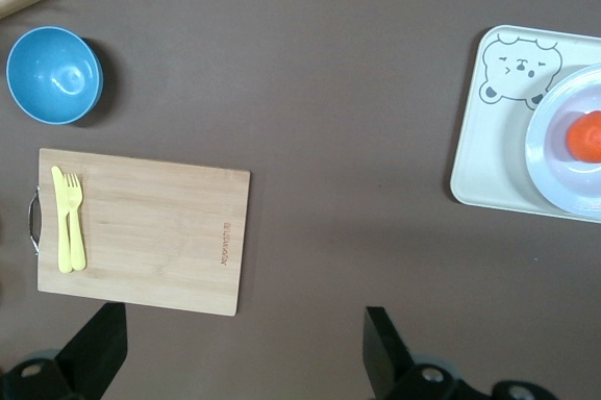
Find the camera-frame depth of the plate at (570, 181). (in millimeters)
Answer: 609
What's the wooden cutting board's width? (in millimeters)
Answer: 321
